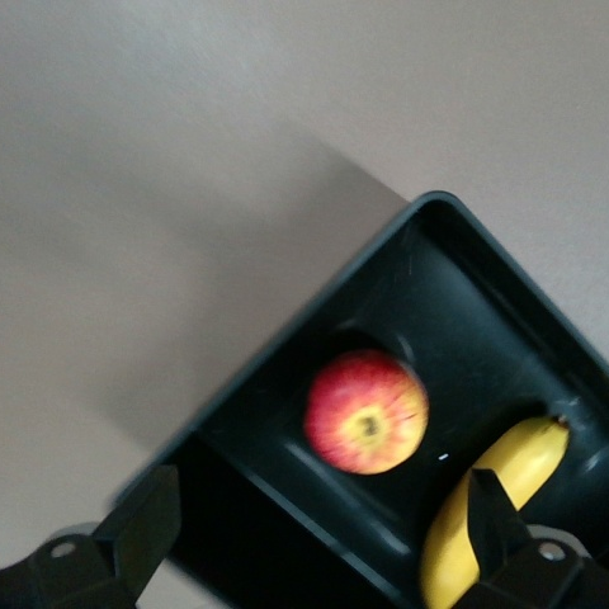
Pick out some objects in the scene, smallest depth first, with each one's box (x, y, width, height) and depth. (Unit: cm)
- red apple: [304, 349, 125, 126]; 27.9 cm
- yellow banana: [420, 417, 150, 192]; 32.3 cm

